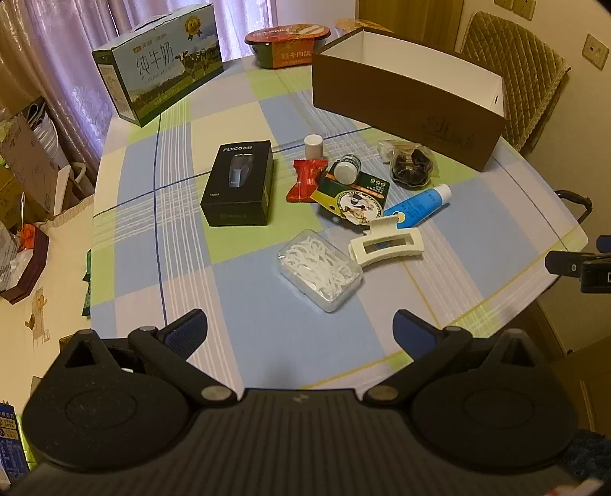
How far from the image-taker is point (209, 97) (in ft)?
1.83

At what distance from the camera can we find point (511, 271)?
307 millimetres

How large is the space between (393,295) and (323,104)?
0.37 m

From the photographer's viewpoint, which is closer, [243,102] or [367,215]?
[367,215]

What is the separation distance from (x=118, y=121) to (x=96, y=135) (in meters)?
1.16

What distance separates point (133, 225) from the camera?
379 mm

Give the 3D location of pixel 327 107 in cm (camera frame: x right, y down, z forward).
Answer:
(4.7, -25.3, 48.9)

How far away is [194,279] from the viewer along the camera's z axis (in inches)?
12.95

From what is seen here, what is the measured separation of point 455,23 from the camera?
737 mm

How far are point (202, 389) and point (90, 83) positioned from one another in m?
1.71

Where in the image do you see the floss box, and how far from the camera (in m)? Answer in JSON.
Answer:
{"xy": [320, 269], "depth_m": 0.301}

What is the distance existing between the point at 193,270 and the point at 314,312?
158mm

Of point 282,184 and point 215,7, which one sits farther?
point 215,7

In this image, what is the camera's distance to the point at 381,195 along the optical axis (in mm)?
376

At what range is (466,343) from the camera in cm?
7.9

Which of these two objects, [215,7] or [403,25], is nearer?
[403,25]

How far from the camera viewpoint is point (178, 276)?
0.33 m

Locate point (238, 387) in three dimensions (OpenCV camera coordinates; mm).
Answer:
(-65, 148, 261)
